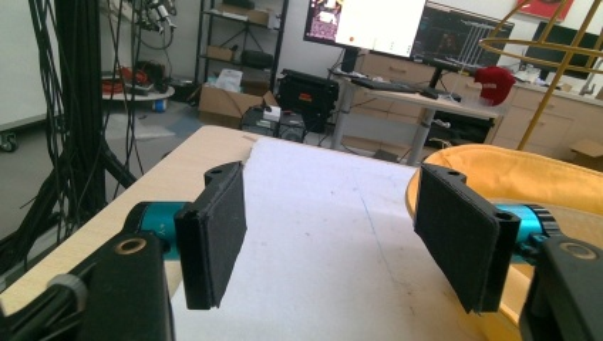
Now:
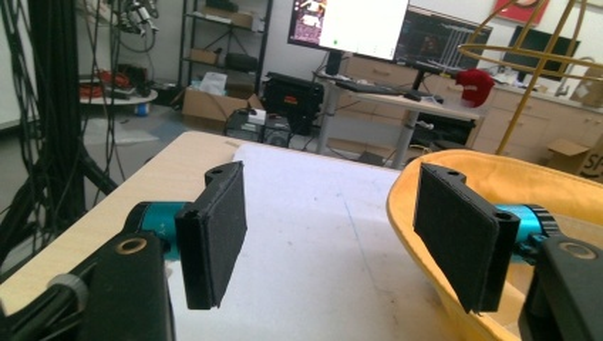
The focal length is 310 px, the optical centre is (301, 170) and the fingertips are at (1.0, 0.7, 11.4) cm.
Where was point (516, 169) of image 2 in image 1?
[539, 165]
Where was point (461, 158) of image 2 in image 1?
[481, 152]
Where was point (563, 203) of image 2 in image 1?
[588, 200]
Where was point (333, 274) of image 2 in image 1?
[350, 265]
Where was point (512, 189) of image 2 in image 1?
[534, 185]
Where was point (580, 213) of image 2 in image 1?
out of view
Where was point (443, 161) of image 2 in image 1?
[462, 155]
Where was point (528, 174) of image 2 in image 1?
[551, 169]
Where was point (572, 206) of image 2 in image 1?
[596, 203]
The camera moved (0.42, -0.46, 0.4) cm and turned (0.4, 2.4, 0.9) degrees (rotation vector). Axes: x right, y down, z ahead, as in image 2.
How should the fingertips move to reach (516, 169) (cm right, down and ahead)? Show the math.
Match in image 1: (539, 165)
Lens distortion: small
Corrected for the turn = (539, 165) rotated by (-0.4, -2.4, -0.9) degrees = (519, 164)
Parallax in y = 164 - 169 = -5 px, too small to triangulate
Estimated depth ≈ 24.3 cm
Right of the camera ≈ 17.1 cm
Down from the camera ≈ -0.1 cm
From the fingertips = (right, down, depth) - fingertips = (17.1, -0.1, 24.3) - (1.0, 0.7, 11.4) = (16.1, -0.8, 12.9) cm
Between the fingers? no
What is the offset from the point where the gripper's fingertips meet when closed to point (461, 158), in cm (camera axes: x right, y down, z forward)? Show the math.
Match in image 1: (481, 152)
Lens distortion: small
Corrected for the turn = (481, 152) rotated by (-0.4, -2.4, -0.9) degrees = (464, 152)
Parallax in y = 152 - 158 = -6 px, too small to triangulate
Estimated depth ≈ 24.0 cm
Right of the camera = (x - centre x) · depth / focal length = (461 - 301) · 24.0 / 310 = 12.4 cm
Down from the camera = (y - centre y) · depth / focal length = (158 - 170) · 24.0 / 310 = -0.9 cm
From the fingertips = (right, down, depth) - fingertips = (12.4, -0.9, 24.0) - (1.0, 0.7, 11.4) = (11.4, -1.6, 12.6) cm
Between the fingers? no
